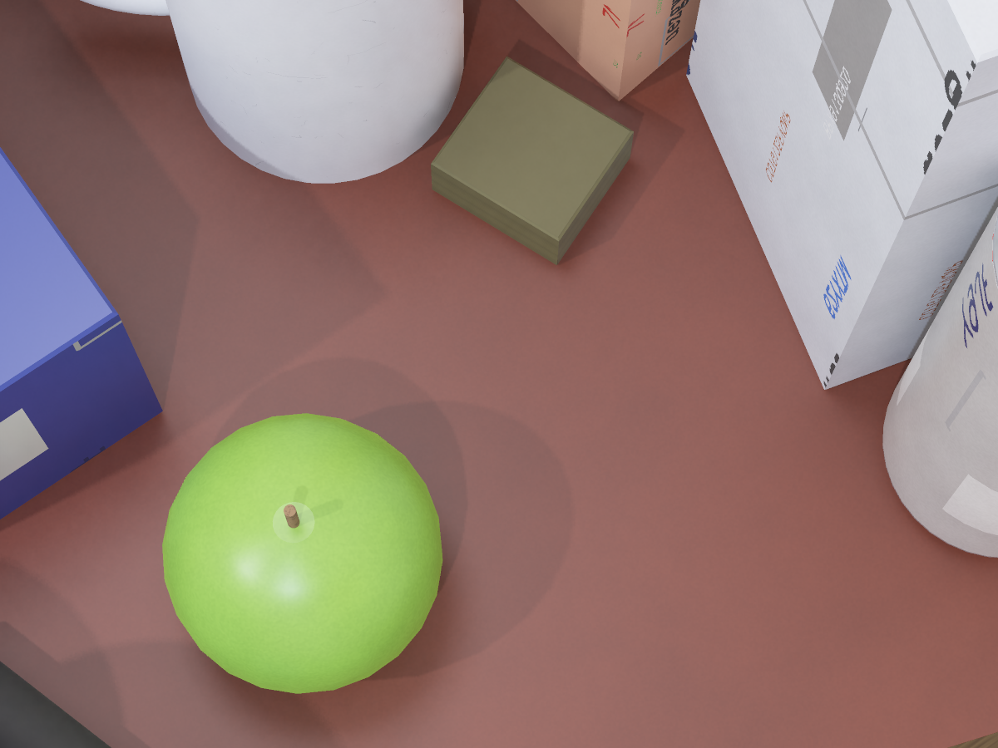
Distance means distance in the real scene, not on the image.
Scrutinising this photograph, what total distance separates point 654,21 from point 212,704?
18.4 centimetres

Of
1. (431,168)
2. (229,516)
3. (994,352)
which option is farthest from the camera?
(431,168)

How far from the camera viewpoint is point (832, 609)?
21.35 inches

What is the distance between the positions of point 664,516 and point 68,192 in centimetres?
16.1

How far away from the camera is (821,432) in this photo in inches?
21.83

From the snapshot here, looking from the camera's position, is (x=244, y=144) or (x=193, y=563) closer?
(x=193, y=563)

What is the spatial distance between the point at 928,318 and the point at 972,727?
92 millimetres

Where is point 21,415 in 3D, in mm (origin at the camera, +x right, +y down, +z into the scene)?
(-100, 9, 501)

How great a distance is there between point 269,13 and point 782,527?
16.7 cm

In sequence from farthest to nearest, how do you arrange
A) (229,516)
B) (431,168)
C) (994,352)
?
(431,168), (229,516), (994,352)

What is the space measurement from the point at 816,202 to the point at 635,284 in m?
0.070

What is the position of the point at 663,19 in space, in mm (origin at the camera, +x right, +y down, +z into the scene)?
(38, -82, 553)

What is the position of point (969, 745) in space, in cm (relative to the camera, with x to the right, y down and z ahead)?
(24.9, 19.7, 127.4)

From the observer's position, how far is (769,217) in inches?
21.64

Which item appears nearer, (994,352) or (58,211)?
(994,352)

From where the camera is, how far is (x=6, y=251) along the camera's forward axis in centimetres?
49.0

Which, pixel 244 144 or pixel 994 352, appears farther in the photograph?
pixel 244 144

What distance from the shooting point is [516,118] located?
0.558 meters

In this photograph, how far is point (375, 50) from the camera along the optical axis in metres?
0.509

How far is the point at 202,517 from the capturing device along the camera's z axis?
19.56 inches

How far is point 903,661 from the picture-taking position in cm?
53.9

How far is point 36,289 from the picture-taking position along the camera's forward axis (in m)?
0.488

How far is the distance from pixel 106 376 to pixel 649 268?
133 mm
